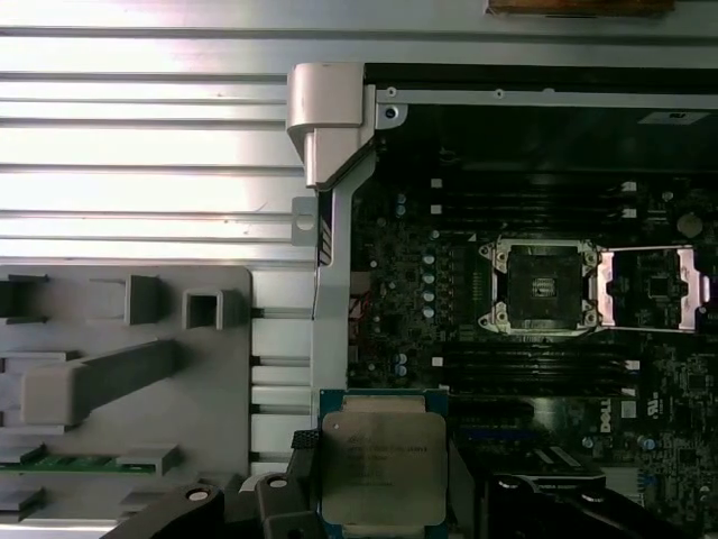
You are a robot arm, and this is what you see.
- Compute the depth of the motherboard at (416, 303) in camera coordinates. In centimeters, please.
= 34.9
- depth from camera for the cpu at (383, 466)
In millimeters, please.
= 151
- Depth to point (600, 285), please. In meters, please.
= 0.339
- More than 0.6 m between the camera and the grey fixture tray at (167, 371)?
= No
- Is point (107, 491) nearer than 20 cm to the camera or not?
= No
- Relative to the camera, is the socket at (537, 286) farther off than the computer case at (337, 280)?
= Yes
